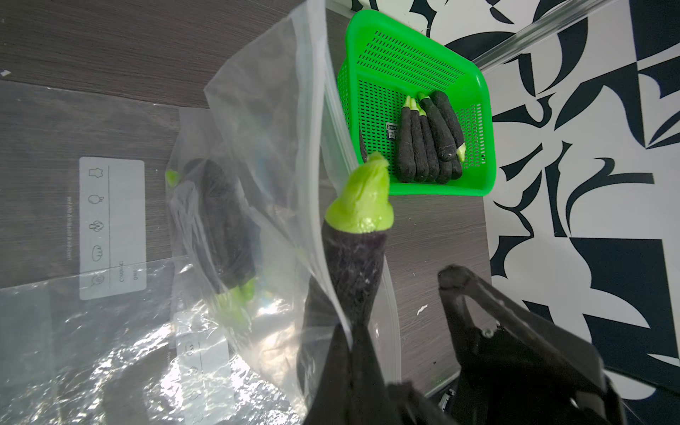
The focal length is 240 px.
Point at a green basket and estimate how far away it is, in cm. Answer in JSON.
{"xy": [395, 64], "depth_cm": 43.9}
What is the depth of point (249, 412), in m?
0.311
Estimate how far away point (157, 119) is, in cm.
28.7
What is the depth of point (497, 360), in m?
0.129
